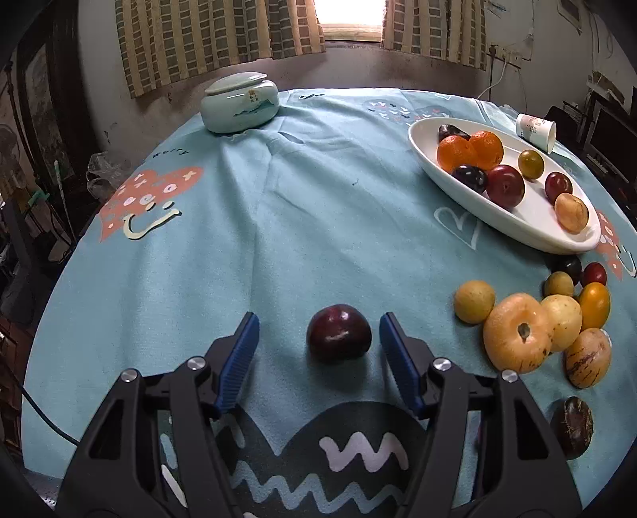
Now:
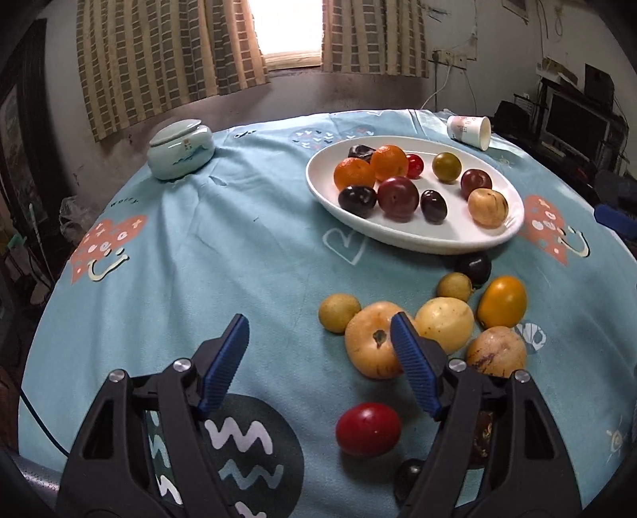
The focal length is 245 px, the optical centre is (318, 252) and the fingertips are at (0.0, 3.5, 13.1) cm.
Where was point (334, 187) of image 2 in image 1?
[438, 164]
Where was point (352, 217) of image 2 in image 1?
[479, 198]
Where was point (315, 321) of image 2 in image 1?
[445, 310]
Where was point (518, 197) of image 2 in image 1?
[592, 207]
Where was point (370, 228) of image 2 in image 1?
[495, 212]
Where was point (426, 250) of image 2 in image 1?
[538, 245]
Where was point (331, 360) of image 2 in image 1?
[466, 354]
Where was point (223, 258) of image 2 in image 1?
[321, 224]
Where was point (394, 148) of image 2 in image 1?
[491, 135]
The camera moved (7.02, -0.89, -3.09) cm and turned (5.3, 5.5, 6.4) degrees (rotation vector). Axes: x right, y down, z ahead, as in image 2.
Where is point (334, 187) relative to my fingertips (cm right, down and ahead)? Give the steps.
In image 1: (438, 164)
Lens distortion: too large to triangulate
Depth by eye ≈ 27.2 cm
Right of the camera ≈ 1.9 cm
Down from the camera ≈ -7.4 cm
From the fingertips = (right, down, depth) − fingertips = (1.9, -7.4, 27.2) − (0.0, 3.5, 13.1) = (1.9, -10.9, 14.1) cm
Between the fingers? no
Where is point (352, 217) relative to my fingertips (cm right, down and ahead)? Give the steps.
In image 1: (479, 198)
Lens distortion: too large to triangulate
Depth by eye ≈ 18.5 cm
Right of the camera = (x − centre x) × depth / focal length = (352 − 318) × 18.5 / 245 = 2.6 cm
Down from the camera = (y − centre y) × depth / focal length = (217 − 252) × 18.5 / 245 = -2.6 cm
From the fingertips = (right, down, depth) − fingertips = (2.6, -2.6, 18.5) − (0.0, 3.5, 13.1) = (2.6, -6.1, 5.4) cm
Between the fingers? no
